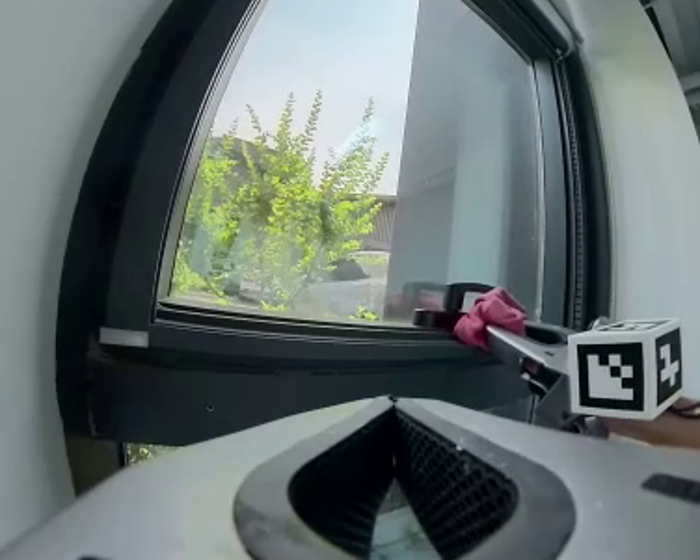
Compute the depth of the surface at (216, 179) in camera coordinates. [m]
About 0.273 m.

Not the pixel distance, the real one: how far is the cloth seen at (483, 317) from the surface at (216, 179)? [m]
About 0.331 m.

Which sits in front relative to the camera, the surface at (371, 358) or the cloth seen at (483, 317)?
The surface at (371, 358).

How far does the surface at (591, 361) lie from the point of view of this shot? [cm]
About 16.0 cm.

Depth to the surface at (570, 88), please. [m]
About 0.484 m.

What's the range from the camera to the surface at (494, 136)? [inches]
About 20.2 in.

